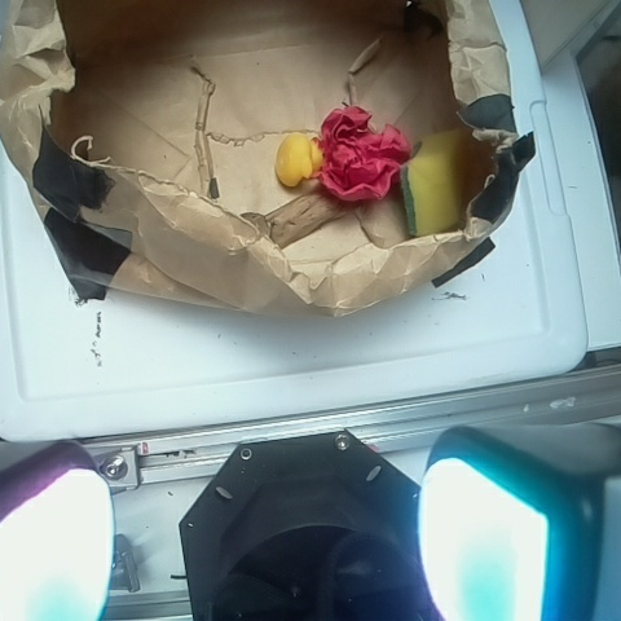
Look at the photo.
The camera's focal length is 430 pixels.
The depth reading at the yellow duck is two hundred seventy-one millimetres.
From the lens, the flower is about two hundred fifty-six millimetres away.
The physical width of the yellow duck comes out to twenty-eight millimetres.
